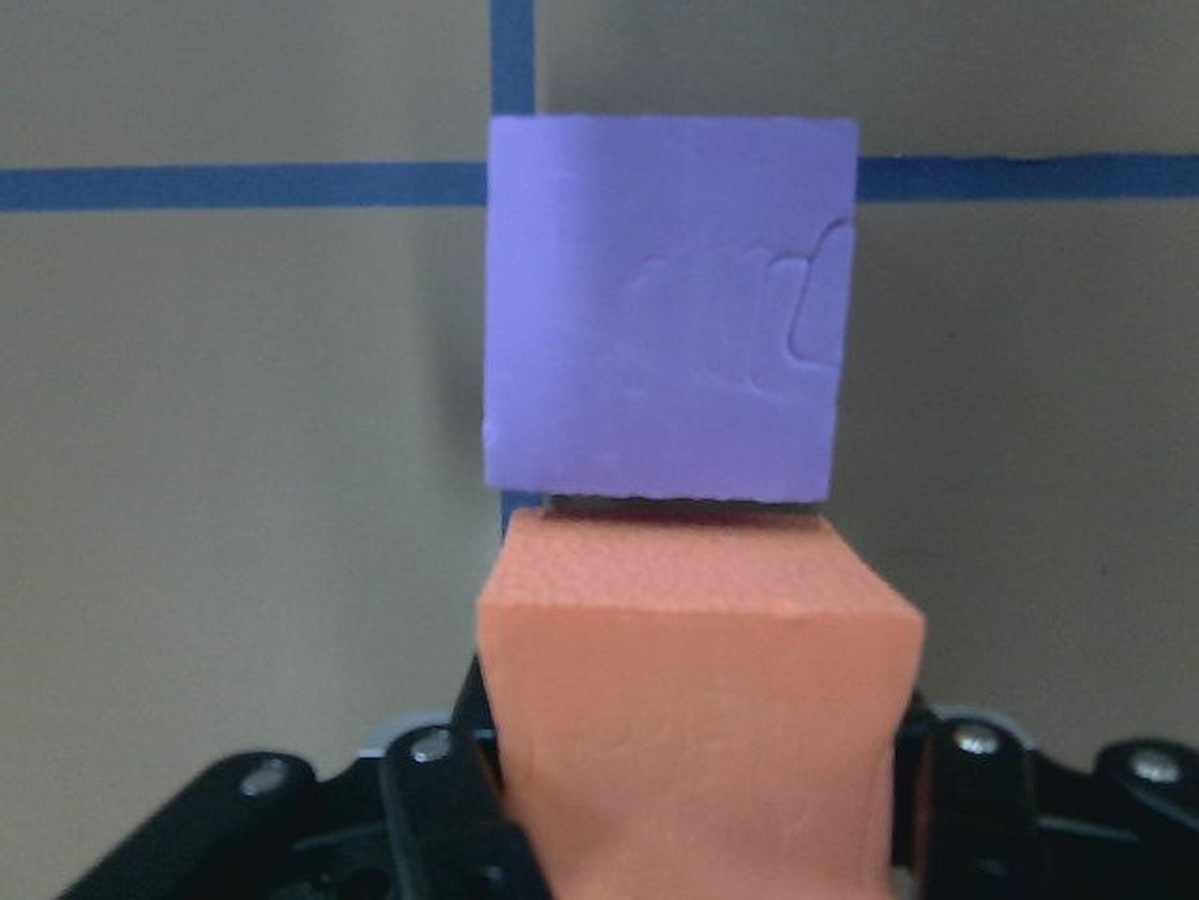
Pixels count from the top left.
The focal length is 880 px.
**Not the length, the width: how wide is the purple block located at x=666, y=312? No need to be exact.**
2in

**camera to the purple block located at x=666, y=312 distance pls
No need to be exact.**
6in

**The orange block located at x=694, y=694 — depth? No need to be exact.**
5in

